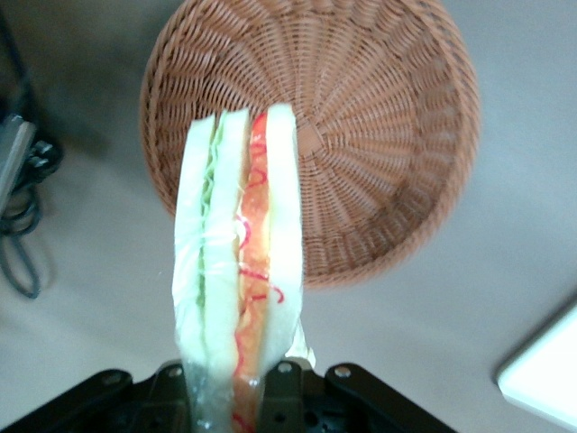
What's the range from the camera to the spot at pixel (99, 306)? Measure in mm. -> 467 mm
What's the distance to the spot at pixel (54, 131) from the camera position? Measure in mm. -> 371 mm
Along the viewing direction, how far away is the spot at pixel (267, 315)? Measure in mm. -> 114 mm
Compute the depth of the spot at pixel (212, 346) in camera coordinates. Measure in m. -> 0.110 m
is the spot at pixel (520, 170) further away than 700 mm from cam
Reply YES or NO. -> NO
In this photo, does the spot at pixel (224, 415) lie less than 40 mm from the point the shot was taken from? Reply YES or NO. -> NO
